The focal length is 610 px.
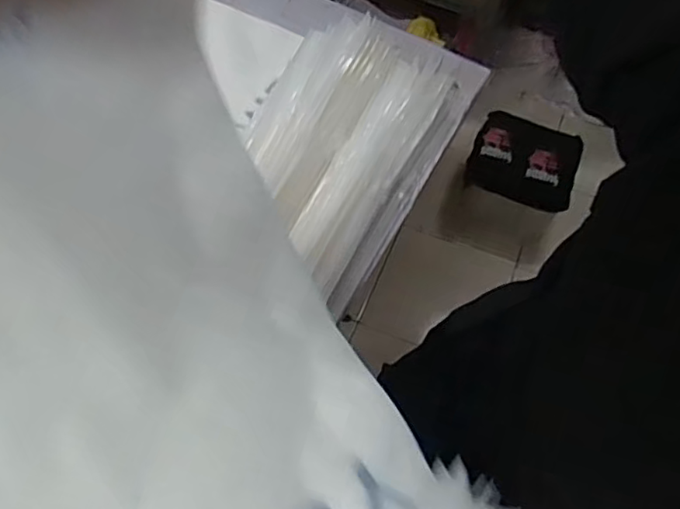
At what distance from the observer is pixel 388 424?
338 millimetres

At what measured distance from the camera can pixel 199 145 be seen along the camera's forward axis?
12.32 inches

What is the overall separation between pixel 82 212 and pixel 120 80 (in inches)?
2.54

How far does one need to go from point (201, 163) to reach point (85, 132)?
6.0 centimetres

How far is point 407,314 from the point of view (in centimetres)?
160.1

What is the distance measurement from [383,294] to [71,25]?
136.8 cm

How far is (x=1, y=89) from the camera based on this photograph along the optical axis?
0.804 feet

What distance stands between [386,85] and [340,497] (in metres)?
0.43

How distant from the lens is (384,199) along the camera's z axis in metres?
0.55

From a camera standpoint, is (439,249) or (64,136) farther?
(439,249)

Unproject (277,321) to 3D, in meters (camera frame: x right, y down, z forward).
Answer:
(-0.033, 0.036, 0.326)

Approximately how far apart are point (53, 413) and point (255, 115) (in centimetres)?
42.9

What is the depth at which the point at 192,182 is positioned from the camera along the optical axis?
0.31m

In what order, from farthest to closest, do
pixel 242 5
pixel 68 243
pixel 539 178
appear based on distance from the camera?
pixel 539 178 > pixel 242 5 > pixel 68 243

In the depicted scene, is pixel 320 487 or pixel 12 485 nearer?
pixel 12 485

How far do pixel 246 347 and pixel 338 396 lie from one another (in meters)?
0.06

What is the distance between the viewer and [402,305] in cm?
160.3

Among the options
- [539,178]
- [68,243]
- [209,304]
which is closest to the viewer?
[68,243]

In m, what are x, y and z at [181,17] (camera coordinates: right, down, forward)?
(-0.078, -0.117, 0.303)

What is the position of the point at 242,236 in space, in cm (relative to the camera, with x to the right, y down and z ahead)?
(-5.1, -1.0, 32.3)

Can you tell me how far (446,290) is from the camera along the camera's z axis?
1592 mm

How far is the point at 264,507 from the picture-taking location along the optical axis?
29.2cm

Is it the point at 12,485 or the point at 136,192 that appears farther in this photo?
the point at 136,192
